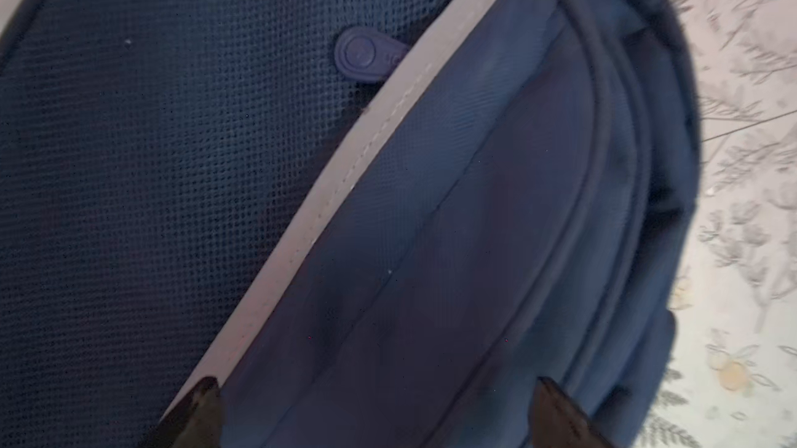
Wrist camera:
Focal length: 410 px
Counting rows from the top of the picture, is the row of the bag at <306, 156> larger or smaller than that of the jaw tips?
smaller

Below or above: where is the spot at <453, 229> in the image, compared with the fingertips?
above

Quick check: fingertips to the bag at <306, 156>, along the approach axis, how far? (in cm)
3.6

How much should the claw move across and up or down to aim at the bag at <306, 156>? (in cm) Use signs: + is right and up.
(-1.8, +4.1)

